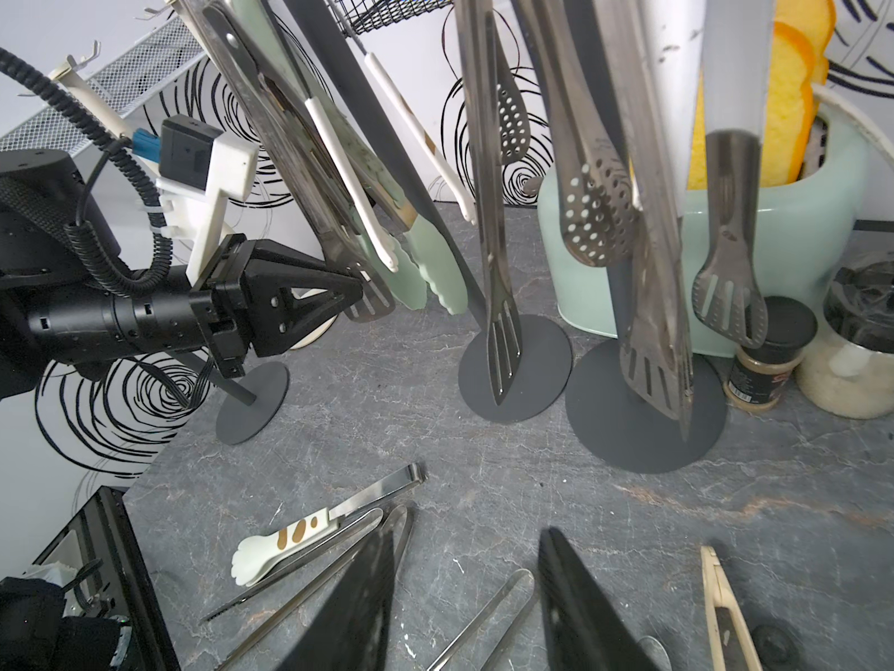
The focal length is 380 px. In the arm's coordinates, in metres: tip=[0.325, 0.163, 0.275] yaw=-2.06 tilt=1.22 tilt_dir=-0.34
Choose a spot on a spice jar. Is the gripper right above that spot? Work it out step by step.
Spice jar: pixel (763, 364)
Where the gripper would land: (601, 644)
Offset right in the picture ≈ 0.157 m
Offset up in the picture ≈ 0.140 m
Picture right, in the arm's axes = (cos(yaw), sin(yaw)) = (cos(-2.06), sin(-2.06)) = (-0.470, -0.883)
Picture up, in the arm's axes = (-sin(yaw), cos(yaw)) = (0.883, -0.470)
Move = offset right · picture right + offset up · picture up = 0.157 · (-0.470, -0.883) + 0.140 · (0.883, -0.470) = (0.050, -0.204) m
Goal = tip + move = (0.325, 0.163) + (0.050, -0.204) = (0.375, -0.041) m
Length of the move = √(0.050² + (-0.204)²) = 0.210 m
Lined up (within 0.02 m)? 0.210 ≥ 0.02, so no
